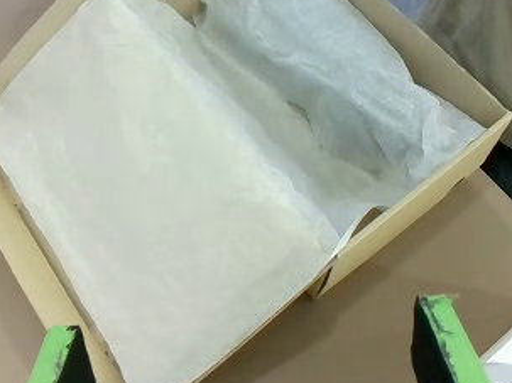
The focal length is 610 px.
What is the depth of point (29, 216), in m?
0.56
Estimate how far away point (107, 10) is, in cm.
53.8
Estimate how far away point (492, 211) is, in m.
0.58
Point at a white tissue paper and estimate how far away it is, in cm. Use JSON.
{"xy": [190, 203], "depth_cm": 47.0}
